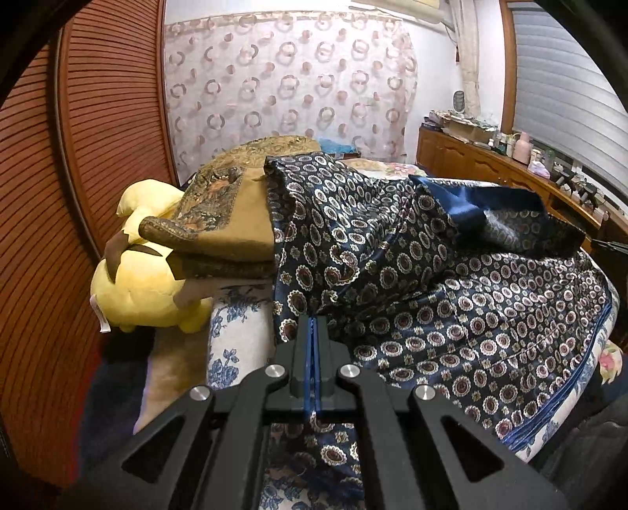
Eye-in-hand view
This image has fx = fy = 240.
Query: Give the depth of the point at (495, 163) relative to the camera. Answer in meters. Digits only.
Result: 1.21
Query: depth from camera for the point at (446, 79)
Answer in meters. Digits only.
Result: 1.64
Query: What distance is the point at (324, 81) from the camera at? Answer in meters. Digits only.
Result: 1.64
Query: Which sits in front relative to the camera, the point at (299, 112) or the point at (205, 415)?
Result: point at (205, 415)
